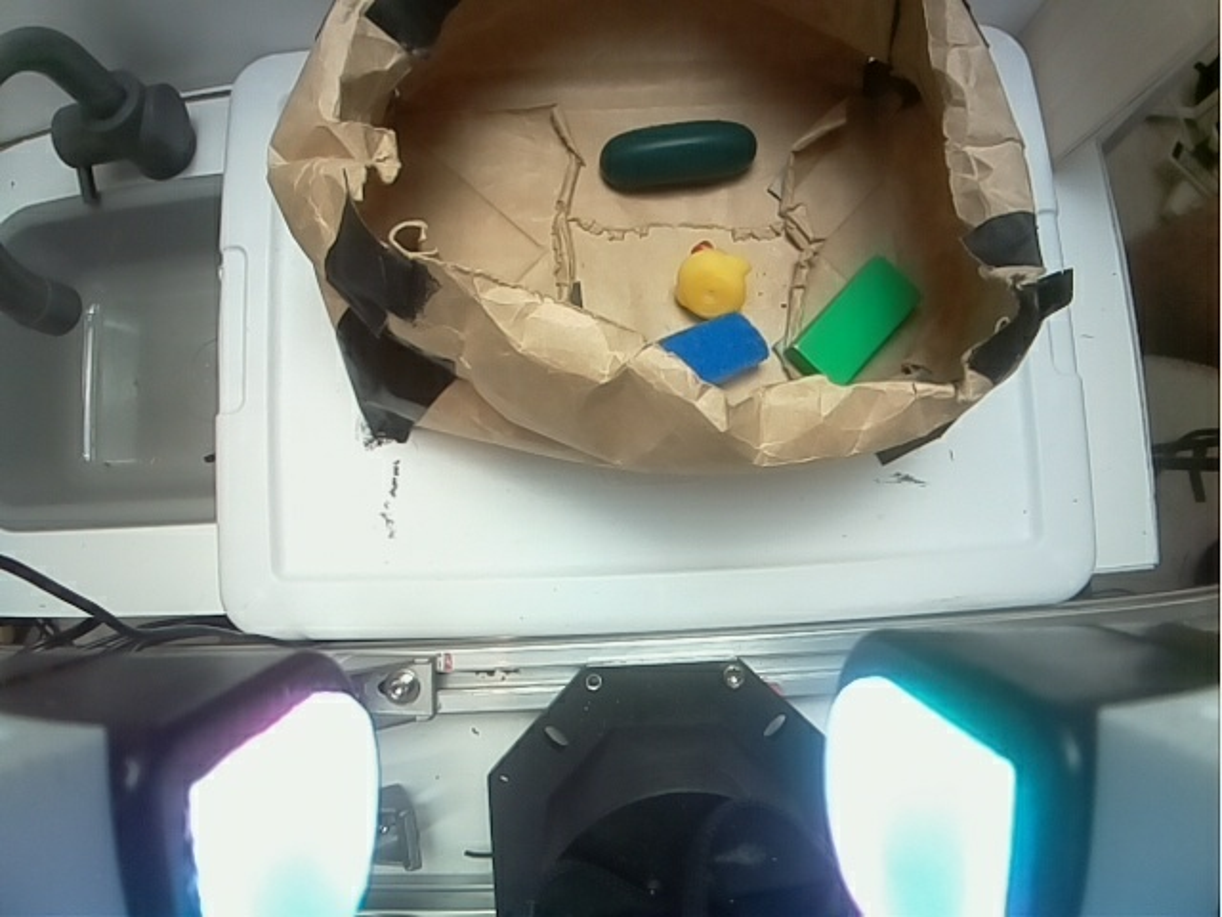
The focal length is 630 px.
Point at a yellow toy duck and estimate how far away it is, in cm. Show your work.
Pixel: (711, 287)
Opposite edges: (679, 268), (745, 299)
Size in pixels = sqrt((745 - 679)**2 + (299 - 268)**2) = 73 px
Physical size ~ 3.3 cm
Distance = focal length * physical size / size in pixels = 630 * 3.3 / 73 = 28.5 cm
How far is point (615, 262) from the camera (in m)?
0.300
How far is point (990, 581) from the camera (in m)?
0.298
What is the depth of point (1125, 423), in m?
0.304
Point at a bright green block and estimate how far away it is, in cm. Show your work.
Pixel: (881, 297)
Opposite edges: (831, 303), (880, 349)
Size in pixels = sqrt((880 - 831)**2 + (349 - 303)**2) = 67 px
Physical size ~ 3.0 cm
Distance = focal length * physical size / size in pixels = 630 * 3.0 / 67 = 28.2 cm
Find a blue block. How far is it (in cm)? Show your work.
Pixel: (718, 348)
Opposite edges: (704, 323), (727, 378)
Size in pixels = sqrt((727 - 704)**2 + (378 - 323)**2) = 60 px
Physical size ~ 2.7 cm
Distance = focal length * physical size / size in pixels = 630 * 2.7 / 60 = 28.4 cm
